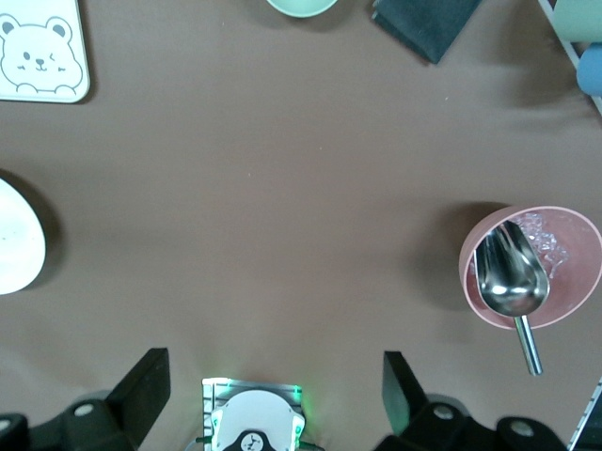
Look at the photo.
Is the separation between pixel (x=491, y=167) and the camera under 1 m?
Yes.
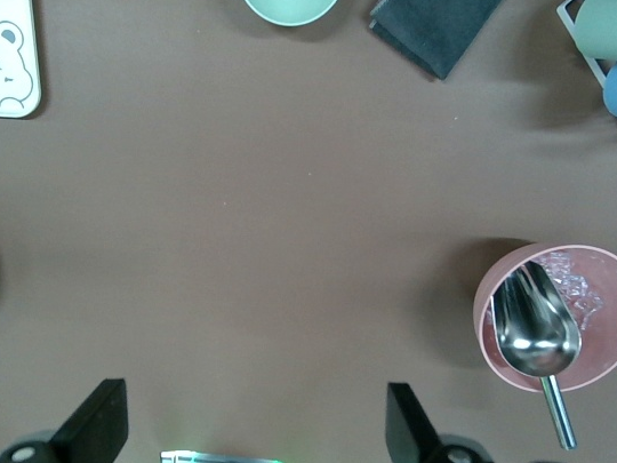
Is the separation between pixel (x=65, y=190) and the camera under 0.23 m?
No.
